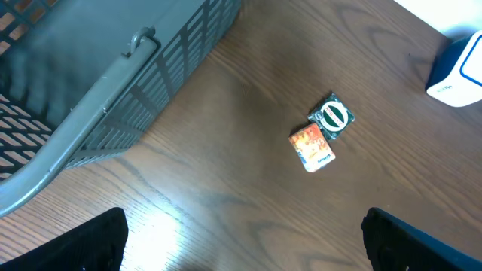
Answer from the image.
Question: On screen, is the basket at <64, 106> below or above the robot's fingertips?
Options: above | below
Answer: above

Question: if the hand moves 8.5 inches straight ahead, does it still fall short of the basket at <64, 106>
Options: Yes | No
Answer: Yes

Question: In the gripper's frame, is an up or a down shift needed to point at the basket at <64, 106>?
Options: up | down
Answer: down

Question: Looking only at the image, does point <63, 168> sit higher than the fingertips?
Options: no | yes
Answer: yes

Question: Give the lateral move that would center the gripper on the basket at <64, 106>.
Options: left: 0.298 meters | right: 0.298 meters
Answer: left: 0.298 meters

